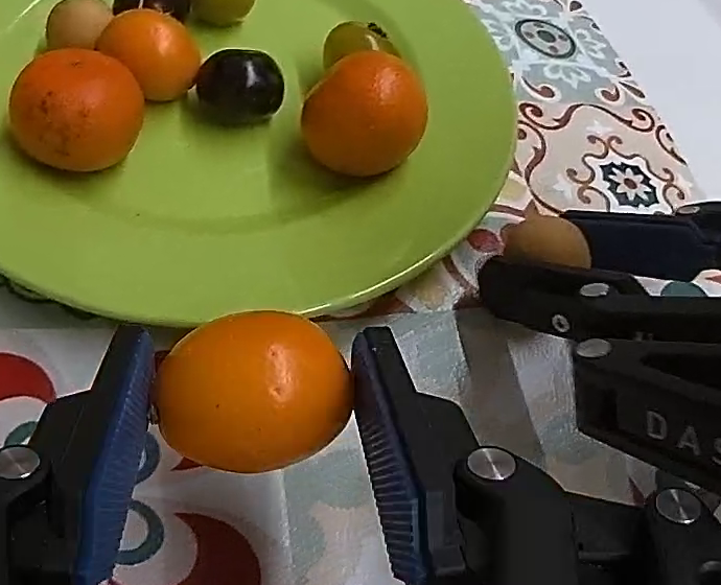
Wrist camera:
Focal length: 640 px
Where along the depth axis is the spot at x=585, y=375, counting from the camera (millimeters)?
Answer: Its depth is about 116 mm.
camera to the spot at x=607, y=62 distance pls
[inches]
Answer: I'd estimate 11.3 in.
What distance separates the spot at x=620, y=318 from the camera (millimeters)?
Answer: It's 134 mm away.
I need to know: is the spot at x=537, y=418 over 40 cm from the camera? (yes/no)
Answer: no
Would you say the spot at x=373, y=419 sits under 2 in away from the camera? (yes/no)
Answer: no
